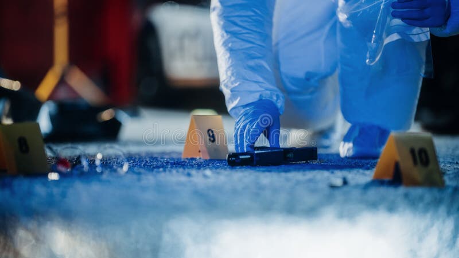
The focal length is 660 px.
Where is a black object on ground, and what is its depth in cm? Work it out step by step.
Location: (272, 156)
Opposite edges: (226, 159), (316, 153)
Span in the image = √((316 - 226)² + (159 - 153)²) = 90 px
Real span ≈ 18.9 cm
Distance from the camera = focal length × real span / span in the image = 660 × 18.9 / 90 = 138.6 cm
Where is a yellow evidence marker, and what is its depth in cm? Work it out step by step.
Location: (410, 160)
Opposite edges: (382, 152), (439, 169)
Span in the image = √((439 - 382)² + (169 - 152)²) = 59 px
Real span ≈ 10.4 cm
Distance from the camera = focal length × real span / span in the image = 660 × 10.4 / 59 = 116.3 cm
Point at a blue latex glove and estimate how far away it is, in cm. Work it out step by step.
Location: (256, 125)
Opposite edges: (236, 151), (275, 105)
Span in the image = √((275 - 236)² + (151 - 105)²) = 60 px
Real span ≈ 13.5 cm
Distance from the camera = focal length × real span / span in the image = 660 × 13.5 / 60 = 148.5 cm
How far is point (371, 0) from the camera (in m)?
1.476
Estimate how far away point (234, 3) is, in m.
1.509
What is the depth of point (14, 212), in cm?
101.8
